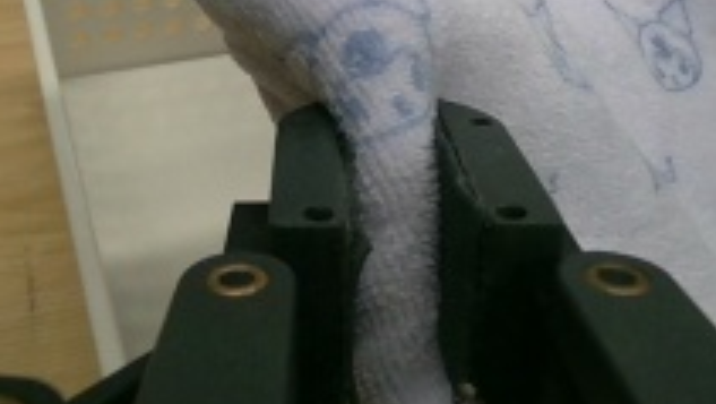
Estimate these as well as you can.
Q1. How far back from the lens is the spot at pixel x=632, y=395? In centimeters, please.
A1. 6.0 centimeters, roughly.

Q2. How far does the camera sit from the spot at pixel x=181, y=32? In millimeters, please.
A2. It's roughly 351 millimeters from the lens.

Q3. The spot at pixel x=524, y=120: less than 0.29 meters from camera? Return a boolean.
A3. true

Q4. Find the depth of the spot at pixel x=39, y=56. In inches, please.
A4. 9.2 inches.

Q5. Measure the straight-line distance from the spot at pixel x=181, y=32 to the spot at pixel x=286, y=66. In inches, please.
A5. They're about 10.7 inches apart.

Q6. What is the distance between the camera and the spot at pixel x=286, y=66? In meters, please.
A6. 0.100 meters or so.

